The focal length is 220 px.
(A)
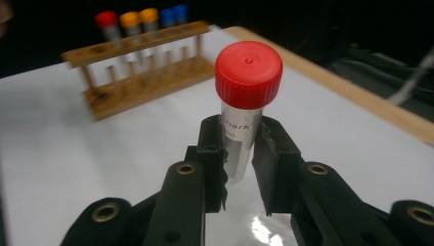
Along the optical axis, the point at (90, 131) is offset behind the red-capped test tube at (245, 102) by 261 millimetres.
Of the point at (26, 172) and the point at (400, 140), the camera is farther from the point at (400, 140).
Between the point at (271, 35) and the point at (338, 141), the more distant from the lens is the point at (271, 35).
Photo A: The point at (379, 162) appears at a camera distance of 307 millimetres.
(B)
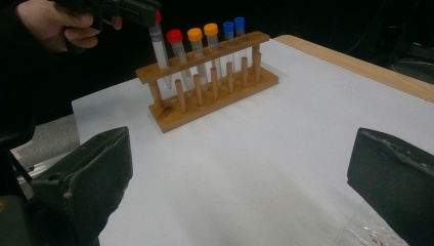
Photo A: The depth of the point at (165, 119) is 348 millimetres.
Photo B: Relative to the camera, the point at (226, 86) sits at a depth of 410 millimetres.
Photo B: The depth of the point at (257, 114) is 369 millimetres.
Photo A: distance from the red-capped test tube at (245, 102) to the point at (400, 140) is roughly 392 millimetres
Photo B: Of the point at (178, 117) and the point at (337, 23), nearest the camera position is the point at (178, 117).
